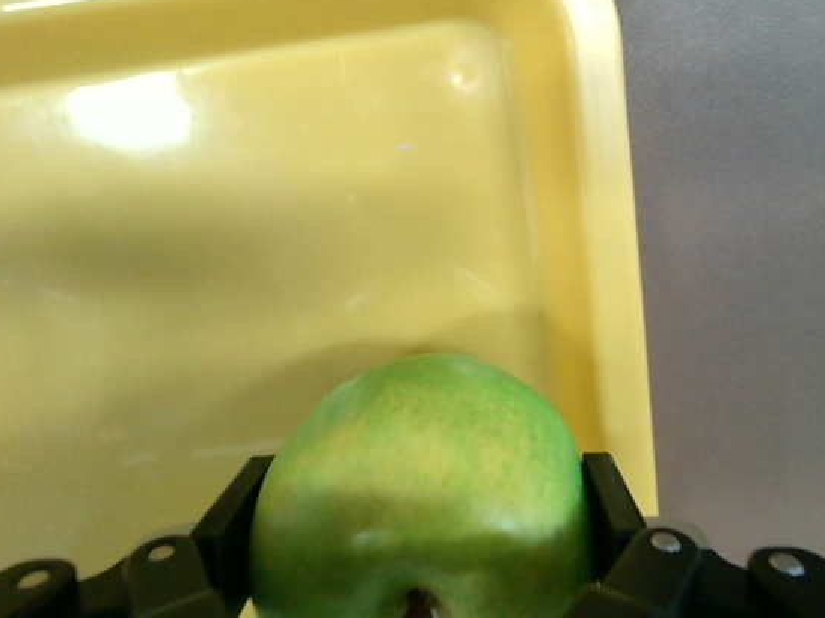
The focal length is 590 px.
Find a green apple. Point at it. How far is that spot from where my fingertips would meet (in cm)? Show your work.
Where the fingertips would meet: pixel (431, 471), depth ≈ 16.4 cm
Green apple: pixel (424, 496), depth ≈ 10.7 cm
Ahead = object depth − fingertip depth = 10.7 − 16.4 = -5.7 cm
Right of the fingertips ≈ 0.3 cm
Down from the fingertips ≈ -1.6 cm
Straight-line distance = √(ahead² + right² + down²) = √((-5.7)² + 0.3² + (-1.6)²) = 5.9 cm
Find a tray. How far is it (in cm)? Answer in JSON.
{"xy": [303, 146], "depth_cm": 16.8}
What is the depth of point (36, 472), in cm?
18.7
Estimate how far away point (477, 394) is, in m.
0.12
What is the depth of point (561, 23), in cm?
14.0
